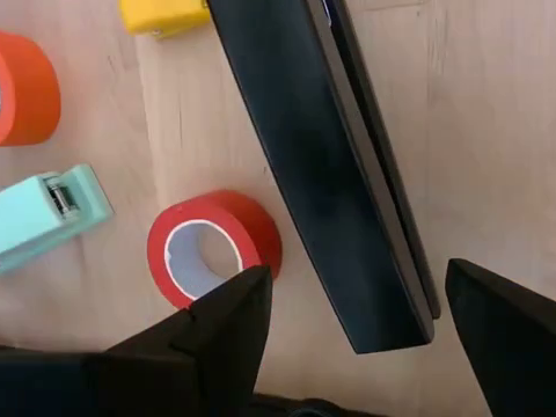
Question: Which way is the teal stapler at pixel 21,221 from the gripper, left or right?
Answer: Left.

